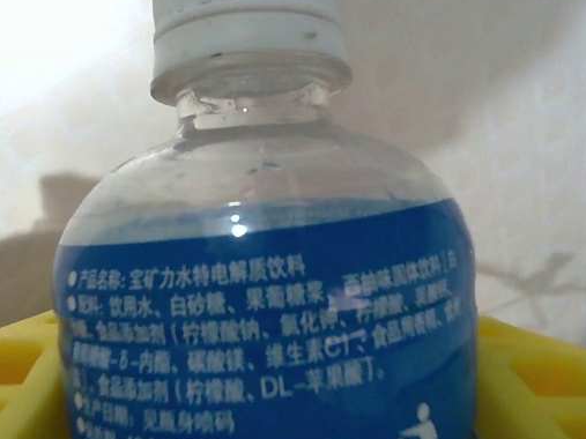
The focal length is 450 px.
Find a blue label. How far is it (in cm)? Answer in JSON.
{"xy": [303, 344], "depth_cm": 5.1}
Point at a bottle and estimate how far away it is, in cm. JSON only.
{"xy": [265, 280], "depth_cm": 5.2}
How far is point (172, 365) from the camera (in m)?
0.05
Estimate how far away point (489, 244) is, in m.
0.49
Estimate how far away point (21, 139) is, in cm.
34.3
